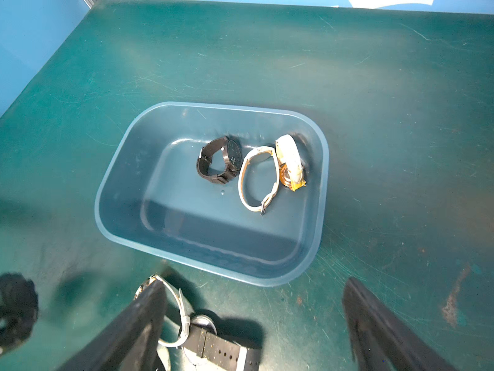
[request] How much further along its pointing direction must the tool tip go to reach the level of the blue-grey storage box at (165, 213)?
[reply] 169mm.
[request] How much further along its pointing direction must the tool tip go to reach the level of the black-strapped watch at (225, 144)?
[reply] 185mm.
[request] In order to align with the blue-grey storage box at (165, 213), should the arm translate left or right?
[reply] Left.
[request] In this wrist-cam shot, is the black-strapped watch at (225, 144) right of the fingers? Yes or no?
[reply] No.
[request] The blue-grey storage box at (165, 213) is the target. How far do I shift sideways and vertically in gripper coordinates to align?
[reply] Left: 113mm, then down: 75mm.
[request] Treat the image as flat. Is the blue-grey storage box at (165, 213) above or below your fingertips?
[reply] Above.
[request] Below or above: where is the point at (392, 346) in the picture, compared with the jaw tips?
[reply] Below.
